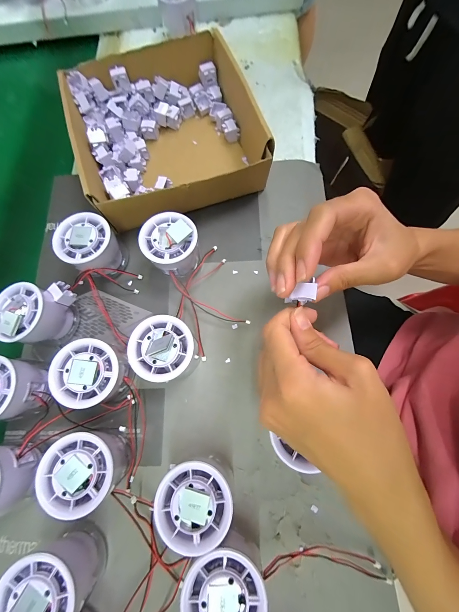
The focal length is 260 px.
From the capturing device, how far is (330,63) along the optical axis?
149.5cm

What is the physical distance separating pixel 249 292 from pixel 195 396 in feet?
0.41

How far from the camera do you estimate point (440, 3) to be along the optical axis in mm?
371

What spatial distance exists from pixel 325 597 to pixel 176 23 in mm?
728

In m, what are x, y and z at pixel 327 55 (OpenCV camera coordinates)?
(0.564, -1.442, 1.468)

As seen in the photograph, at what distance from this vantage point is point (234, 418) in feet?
0.83

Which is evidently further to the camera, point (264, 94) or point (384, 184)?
point (384, 184)

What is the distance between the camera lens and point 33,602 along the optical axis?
0.18 metres

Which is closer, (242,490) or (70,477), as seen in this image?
(70,477)

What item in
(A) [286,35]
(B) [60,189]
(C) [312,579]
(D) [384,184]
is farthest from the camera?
(D) [384,184]

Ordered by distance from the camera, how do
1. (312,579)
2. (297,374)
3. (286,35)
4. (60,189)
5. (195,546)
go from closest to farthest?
(297,374), (195,546), (312,579), (60,189), (286,35)

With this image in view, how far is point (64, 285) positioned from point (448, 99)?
0.66 metres

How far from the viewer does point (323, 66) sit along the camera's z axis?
4.925 feet

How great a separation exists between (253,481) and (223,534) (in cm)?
6.2

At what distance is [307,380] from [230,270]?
18.3cm

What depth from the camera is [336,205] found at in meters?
0.16

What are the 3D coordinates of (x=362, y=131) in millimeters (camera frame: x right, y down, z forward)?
(355, -465, 680)

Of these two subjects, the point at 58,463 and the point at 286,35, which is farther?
the point at 286,35

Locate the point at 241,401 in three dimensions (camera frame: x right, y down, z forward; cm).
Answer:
(1.2, 9.6, 25.8)

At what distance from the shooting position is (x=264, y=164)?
275 mm

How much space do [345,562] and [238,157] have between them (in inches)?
17.28

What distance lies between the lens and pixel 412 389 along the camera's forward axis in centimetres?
33.3

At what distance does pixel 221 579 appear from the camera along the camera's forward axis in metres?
0.18
